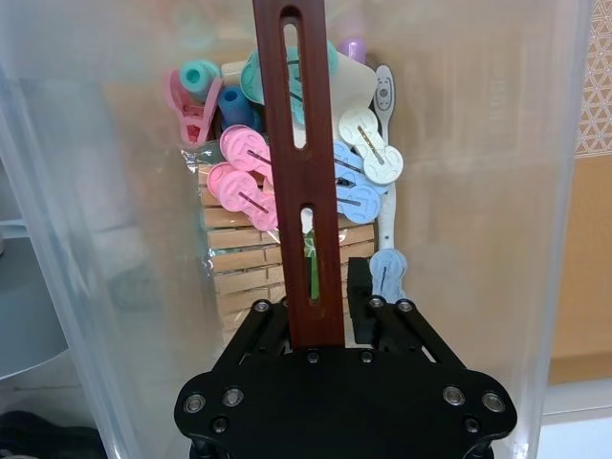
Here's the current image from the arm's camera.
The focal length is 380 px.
Query: I'd like the distance from the camera to the point at <291, 405>.
A. 11 cm B. 17 cm C. 7 cm D. 26 cm
Result: A. 11 cm
Query: Say which is nearer to the lens: the point at <45, 330> or the point at <346, 109>.
A. the point at <346, 109> B. the point at <45, 330>
Result: A. the point at <346, 109>
Query: Which is nearer to us in this shot, the point at <339, 90> or the point at <182, 416>?
A. the point at <339, 90> B. the point at <182, 416>
Result: B. the point at <182, 416>
